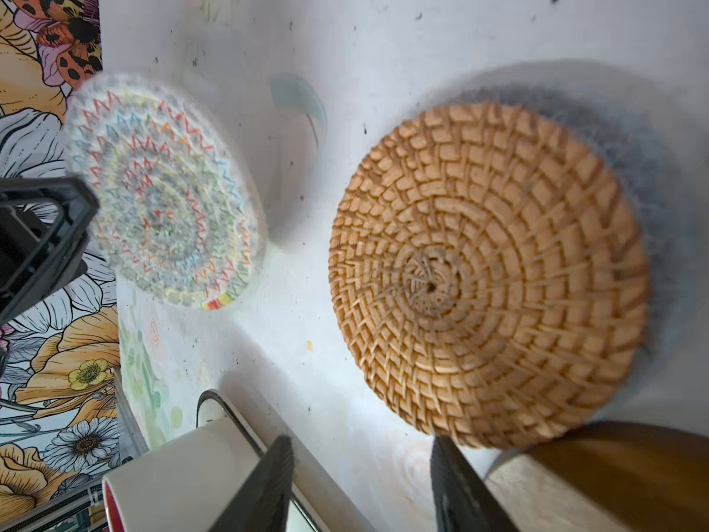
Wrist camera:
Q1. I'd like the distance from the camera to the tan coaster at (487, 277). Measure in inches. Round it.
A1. About 4 inches.

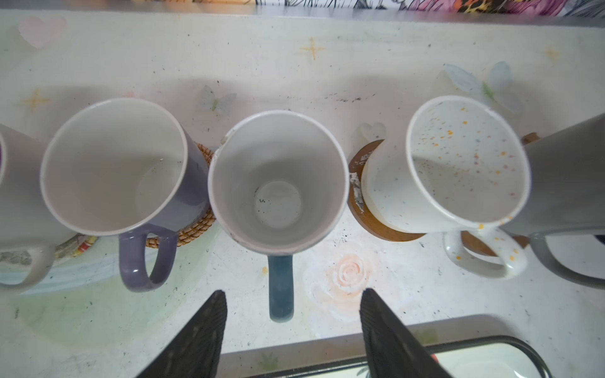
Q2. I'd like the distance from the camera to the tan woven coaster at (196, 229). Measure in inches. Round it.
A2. About 8 inches.

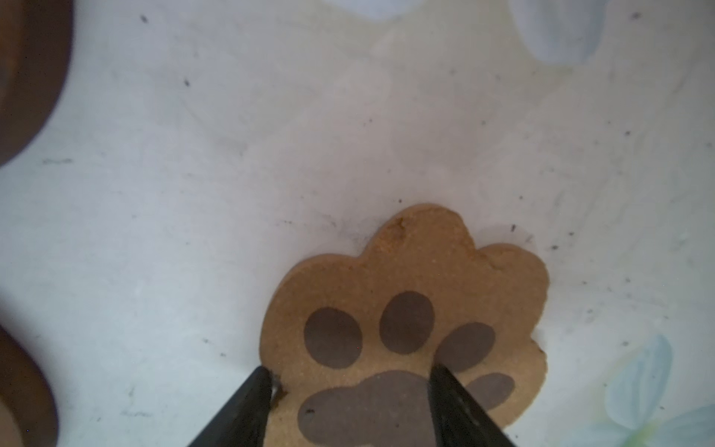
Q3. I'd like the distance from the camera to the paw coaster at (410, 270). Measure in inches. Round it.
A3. About 3 inches.

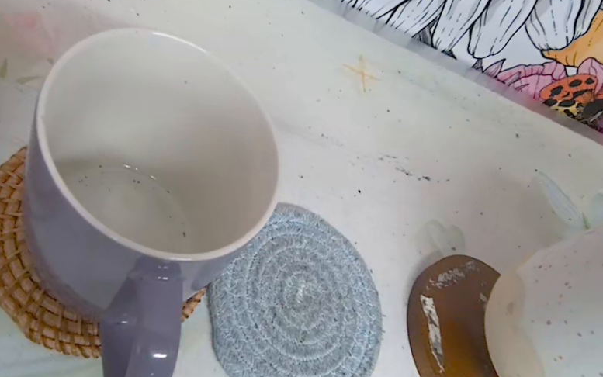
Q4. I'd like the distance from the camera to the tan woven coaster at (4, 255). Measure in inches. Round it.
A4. About 9 inches.

